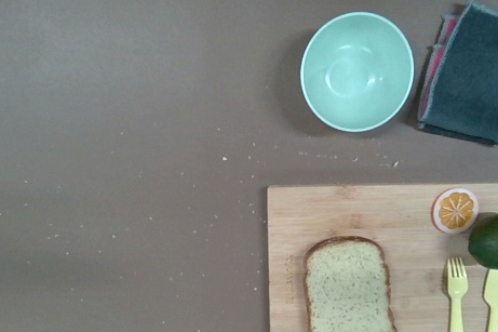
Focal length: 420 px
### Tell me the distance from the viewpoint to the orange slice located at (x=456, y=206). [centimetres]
51.5 centimetres.

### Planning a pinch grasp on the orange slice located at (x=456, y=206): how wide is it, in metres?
0.056 metres.

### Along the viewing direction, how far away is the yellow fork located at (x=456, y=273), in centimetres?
53.3 centimetres.

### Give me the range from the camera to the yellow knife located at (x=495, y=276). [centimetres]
54.1 centimetres.

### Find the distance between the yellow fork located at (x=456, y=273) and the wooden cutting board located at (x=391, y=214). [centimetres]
11.5 centimetres.

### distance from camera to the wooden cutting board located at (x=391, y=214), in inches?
20.6 inches.

